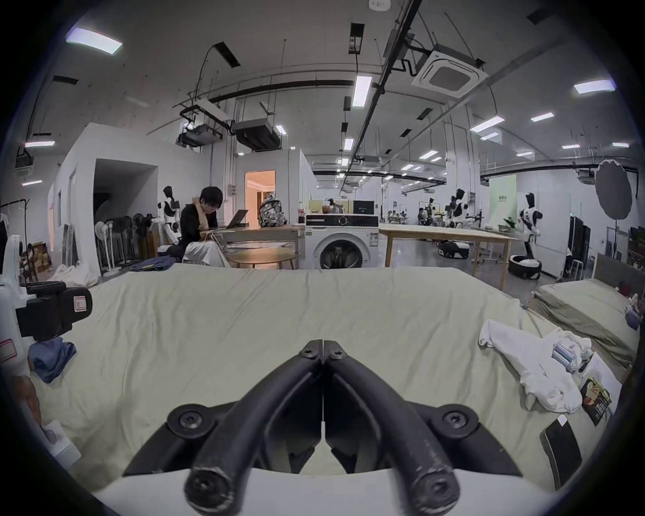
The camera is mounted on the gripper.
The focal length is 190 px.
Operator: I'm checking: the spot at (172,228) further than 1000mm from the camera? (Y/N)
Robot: Y
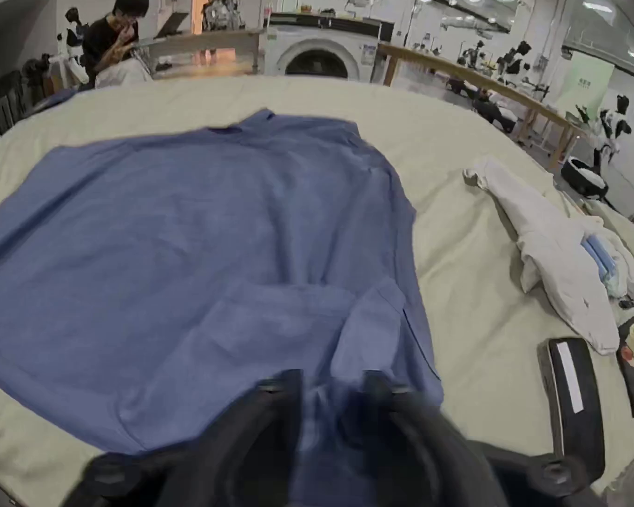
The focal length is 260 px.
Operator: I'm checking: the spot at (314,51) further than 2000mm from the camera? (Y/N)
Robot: N
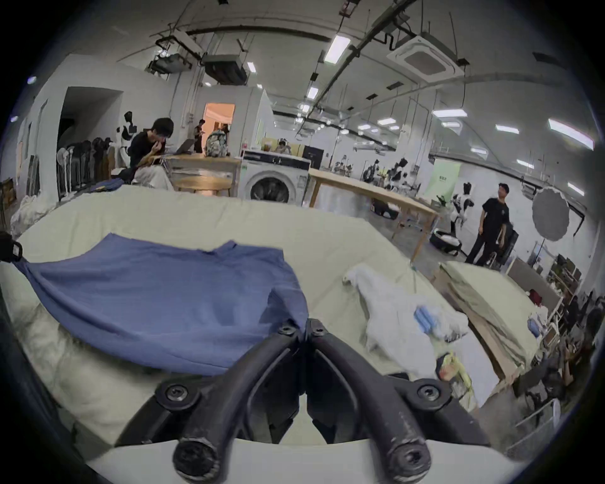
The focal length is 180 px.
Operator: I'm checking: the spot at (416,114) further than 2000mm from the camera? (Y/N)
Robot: Y
